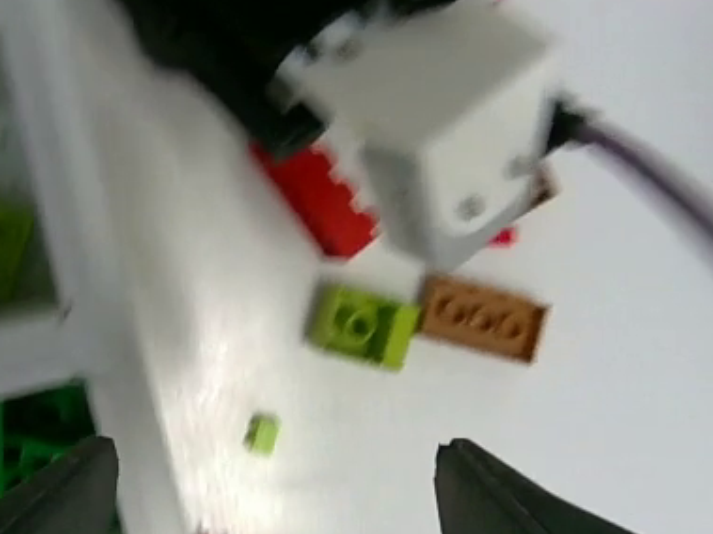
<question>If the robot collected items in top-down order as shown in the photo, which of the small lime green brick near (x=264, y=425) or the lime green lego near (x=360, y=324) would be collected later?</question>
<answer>the small lime green brick</answer>
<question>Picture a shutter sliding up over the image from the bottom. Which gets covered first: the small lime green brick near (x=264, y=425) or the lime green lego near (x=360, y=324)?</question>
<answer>the small lime green brick</answer>
